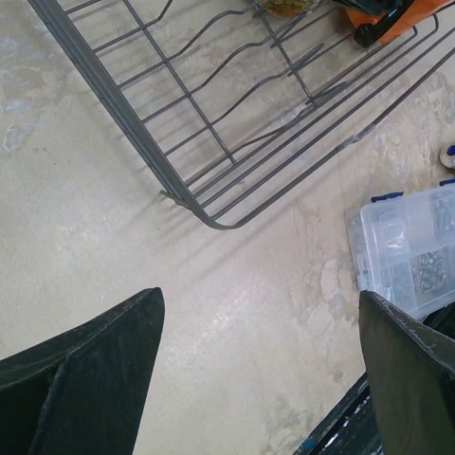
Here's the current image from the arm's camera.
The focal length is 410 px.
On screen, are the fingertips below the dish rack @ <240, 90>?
yes
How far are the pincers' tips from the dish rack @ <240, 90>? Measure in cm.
around 28.7 cm
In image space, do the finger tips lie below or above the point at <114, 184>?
below
